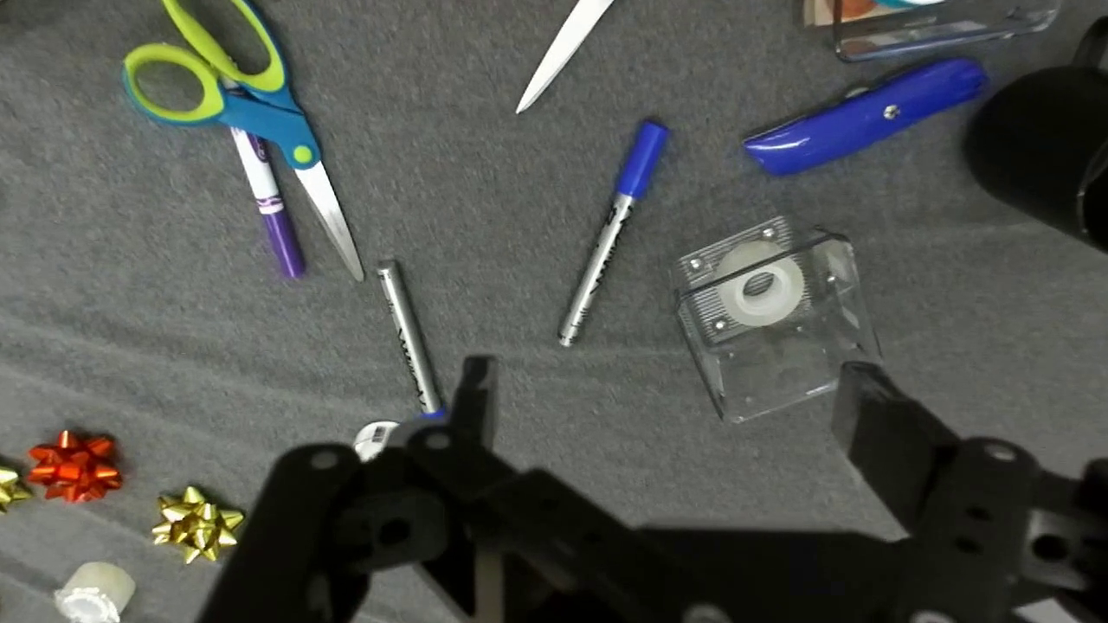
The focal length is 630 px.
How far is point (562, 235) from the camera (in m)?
0.429
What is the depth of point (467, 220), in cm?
42.3
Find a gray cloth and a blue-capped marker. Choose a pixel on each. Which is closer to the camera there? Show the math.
Gray cloth: pixel (197, 357), depth: about 47.0 cm
Blue-capped marker: pixel (644, 157), depth: about 39.0 cm
Depths: 39.0 < 47.0
Closer to the camera: blue-capped marker
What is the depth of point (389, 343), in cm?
46.7
